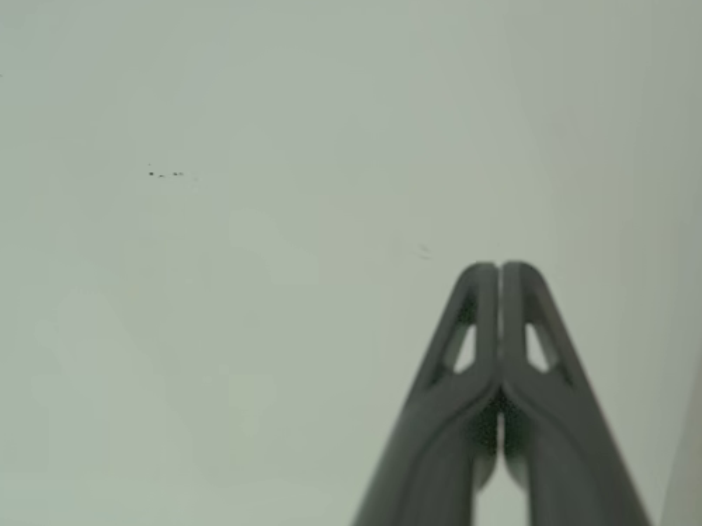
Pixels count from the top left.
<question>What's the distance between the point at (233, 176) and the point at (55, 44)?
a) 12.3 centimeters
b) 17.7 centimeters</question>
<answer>b</answer>
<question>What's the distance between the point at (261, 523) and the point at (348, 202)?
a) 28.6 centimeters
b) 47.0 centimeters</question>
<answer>b</answer>
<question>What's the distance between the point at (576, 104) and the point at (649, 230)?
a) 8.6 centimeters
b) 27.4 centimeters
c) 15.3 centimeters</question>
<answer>c</answer>
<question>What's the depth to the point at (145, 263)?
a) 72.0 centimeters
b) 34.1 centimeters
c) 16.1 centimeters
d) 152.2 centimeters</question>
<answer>a</answer>
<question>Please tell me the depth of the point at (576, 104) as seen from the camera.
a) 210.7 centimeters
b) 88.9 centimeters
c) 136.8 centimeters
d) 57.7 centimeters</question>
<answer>d</answer>
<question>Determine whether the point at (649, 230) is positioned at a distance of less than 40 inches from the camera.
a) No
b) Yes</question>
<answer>b</answer>
